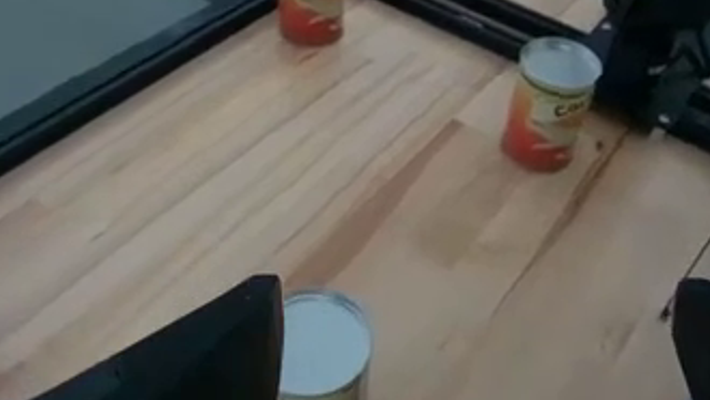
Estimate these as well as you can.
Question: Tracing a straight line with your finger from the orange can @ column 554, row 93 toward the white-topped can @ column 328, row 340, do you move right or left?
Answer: left

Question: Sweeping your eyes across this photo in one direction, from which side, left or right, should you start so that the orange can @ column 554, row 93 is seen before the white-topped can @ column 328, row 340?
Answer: right

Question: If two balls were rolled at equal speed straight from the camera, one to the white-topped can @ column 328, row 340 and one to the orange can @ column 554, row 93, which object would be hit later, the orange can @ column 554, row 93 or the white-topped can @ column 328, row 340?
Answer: the orange can

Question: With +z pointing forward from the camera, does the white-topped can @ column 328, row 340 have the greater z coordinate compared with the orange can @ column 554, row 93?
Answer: no

